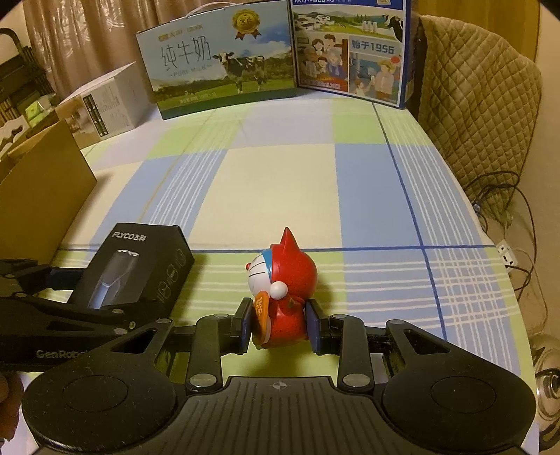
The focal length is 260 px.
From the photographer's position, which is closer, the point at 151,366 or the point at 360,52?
the point at 151,366

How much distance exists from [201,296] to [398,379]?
0.18m

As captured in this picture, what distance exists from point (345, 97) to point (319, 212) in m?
0.31

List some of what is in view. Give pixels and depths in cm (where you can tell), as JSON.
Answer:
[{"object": "red cat figurine", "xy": [284, 280], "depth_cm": 13.4}, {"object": "cardboard box", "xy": [46, 189]}, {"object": "checked bed", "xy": [280, 182], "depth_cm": 28.5}]

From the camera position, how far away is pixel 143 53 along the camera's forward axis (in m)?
0.34

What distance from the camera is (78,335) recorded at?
86 mm

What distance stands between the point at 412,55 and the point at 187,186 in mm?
422

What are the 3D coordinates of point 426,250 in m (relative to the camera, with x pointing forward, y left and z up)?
(0.209, -0.132, -0.007)

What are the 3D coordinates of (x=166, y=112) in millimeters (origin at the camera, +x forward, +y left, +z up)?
(443, 228, 260)

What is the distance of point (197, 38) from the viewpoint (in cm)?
33.2

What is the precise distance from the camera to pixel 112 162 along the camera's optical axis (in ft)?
1.25

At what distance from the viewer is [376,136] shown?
33.1 centimetres

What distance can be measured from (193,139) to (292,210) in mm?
234

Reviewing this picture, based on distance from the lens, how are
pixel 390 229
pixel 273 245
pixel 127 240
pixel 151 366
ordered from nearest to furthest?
pixel 151 366, pixel 273 245, pixel 127 240, pixel 390 229

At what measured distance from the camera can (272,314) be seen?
127 mm

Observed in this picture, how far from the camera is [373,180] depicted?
27.3cm

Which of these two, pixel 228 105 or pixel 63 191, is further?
pixel 228 105

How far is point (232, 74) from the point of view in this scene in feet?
1.30
